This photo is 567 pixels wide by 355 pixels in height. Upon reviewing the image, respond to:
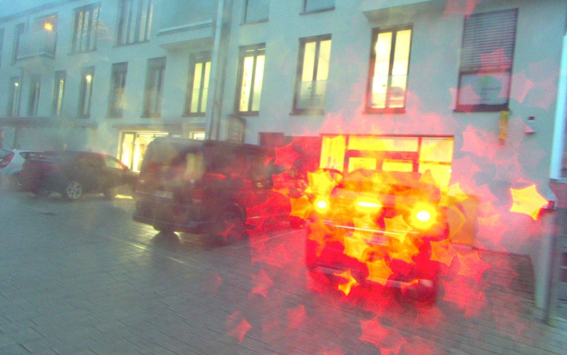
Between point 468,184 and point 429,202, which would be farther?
point 468,184

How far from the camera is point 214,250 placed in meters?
7.14

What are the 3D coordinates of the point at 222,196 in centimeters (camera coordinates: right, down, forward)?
(-113, 35, 714)

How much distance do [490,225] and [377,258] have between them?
6273 millimetres

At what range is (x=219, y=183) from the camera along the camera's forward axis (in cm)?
713

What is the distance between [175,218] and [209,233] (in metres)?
0.78

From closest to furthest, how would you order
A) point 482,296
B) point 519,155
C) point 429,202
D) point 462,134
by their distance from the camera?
point 429,202, point 482,296, point 519,155, point 462,134

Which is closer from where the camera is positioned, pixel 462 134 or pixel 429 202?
pixel 429 202

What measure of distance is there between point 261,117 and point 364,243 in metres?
9.19

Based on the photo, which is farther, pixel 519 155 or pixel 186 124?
pixel 186 124

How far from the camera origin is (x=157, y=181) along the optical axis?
7.16 m

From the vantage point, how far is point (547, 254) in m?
5.64

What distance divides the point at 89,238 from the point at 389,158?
7.98 m

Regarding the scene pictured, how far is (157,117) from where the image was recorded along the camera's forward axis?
16092 mm

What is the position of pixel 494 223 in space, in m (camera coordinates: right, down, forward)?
(5.18, 1.10, 9.53)

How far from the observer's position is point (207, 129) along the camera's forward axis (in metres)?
14.0

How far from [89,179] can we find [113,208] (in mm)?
1980

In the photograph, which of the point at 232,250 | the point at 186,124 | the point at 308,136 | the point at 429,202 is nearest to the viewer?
the point at 429,202

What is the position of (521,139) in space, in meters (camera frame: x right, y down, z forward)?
(5.72, -0.86, 9.40)

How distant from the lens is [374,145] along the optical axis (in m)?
13.3

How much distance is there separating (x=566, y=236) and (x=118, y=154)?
55.0 feet

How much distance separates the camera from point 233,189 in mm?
7439

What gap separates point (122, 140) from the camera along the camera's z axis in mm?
17451
